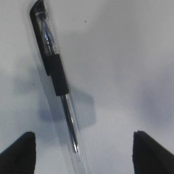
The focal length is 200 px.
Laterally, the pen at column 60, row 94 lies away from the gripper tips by 1.8 centimetres left.
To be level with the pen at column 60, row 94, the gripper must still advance 3.7 centimetres.
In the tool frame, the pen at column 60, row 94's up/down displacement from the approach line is 1.7 centimetres up.
